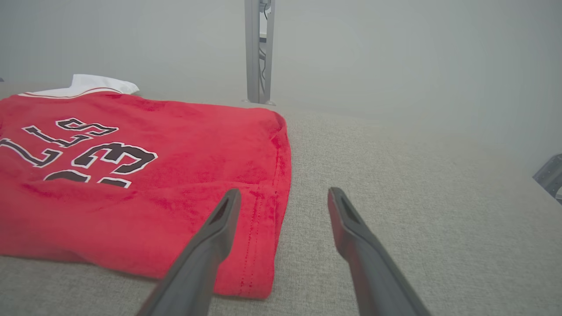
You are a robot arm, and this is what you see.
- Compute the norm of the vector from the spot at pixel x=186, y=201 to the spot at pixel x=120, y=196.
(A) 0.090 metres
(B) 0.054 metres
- (B)
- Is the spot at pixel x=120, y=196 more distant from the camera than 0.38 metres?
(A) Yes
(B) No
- (B)
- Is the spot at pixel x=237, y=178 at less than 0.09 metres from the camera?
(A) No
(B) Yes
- (A)
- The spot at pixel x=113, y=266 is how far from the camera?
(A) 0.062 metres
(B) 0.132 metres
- (B)
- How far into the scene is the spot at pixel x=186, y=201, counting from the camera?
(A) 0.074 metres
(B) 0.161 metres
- (B)
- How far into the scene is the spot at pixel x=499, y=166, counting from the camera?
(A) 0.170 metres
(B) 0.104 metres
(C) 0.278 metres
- (C)
